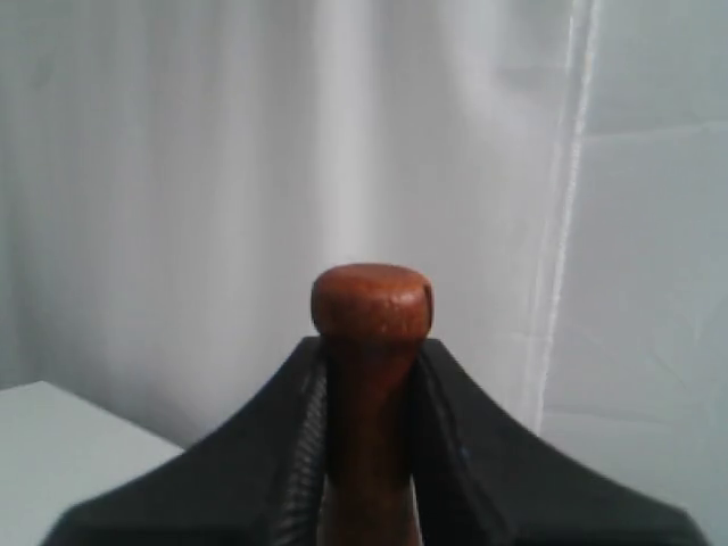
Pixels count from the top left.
The spot at x=502, y=418 sits 8.2 cm from the camera.
The pestle seen at x=372, y=303 sits 10.5 cm from the camera.
The spot at x=85, y=455 sits 69.0 cm from the camera.
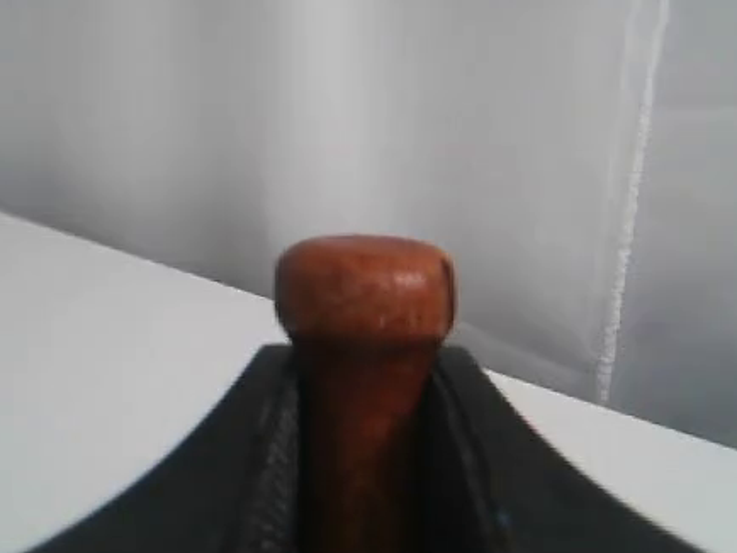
The pestle seen at x=365, y=290 sits 10.5 cm from the camera.
The spot at x=48, y=496 sits 38.7 cm from the camera.
The spot at x=418, y=516 sits 7.5 cm from the camera.
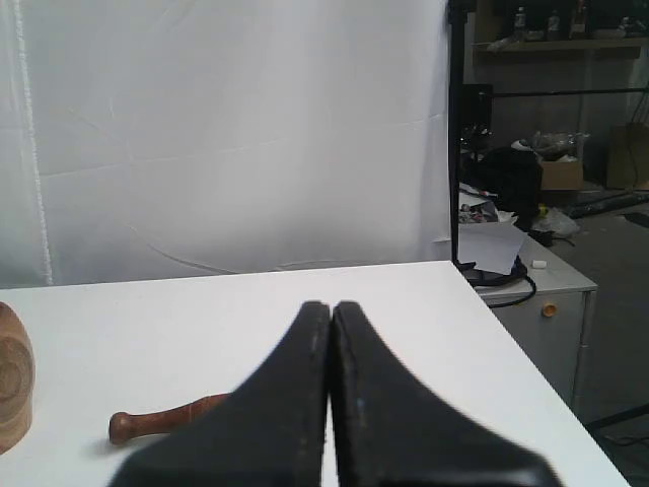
The spot at x=608, y=213 sits 334.6 cm from the camera.
The spot at x=639, y=164 sits 341.8 cm from the camera.
The pestle seen at x=162, y=417 sits 41.4 cm from the camera.
